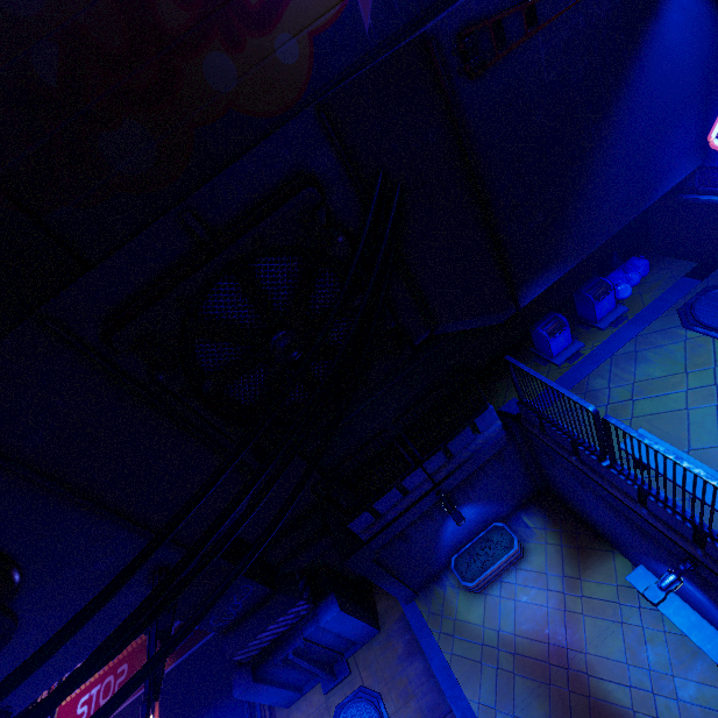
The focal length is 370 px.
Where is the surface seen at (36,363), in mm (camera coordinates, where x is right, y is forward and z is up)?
(-5204, 5932, -69)

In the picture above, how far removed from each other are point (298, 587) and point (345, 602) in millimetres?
1667

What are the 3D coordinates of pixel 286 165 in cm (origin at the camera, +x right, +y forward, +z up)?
(-128, 654, 342)

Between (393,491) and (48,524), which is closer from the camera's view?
(48,524)

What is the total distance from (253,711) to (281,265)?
51.6 ft

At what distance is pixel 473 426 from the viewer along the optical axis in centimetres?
1030

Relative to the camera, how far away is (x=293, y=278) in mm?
6978

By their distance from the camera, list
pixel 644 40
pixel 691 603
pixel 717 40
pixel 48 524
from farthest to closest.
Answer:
pixel 691 603
pixel 717 40
pixel 644 40
pixel 48 524

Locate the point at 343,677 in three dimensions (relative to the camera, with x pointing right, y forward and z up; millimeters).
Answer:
(-505, 12257, -10436)

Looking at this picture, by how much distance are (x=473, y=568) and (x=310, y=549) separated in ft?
17.0

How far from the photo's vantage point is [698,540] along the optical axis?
684 cm

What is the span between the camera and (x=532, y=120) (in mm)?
6463

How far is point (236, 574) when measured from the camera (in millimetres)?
5153

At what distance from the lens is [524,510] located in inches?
511

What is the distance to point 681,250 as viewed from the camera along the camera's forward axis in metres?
11.4

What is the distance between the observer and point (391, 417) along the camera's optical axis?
459 inches

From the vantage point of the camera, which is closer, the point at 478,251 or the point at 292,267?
the point at 292,267

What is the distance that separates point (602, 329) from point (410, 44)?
9.50 m

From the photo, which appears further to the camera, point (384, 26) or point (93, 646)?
point (93, 646)

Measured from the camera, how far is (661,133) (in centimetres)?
775

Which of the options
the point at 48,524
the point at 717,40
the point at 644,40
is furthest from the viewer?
the point at 717,40

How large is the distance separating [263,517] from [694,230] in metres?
14.9

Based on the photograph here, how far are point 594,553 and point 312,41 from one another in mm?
14711
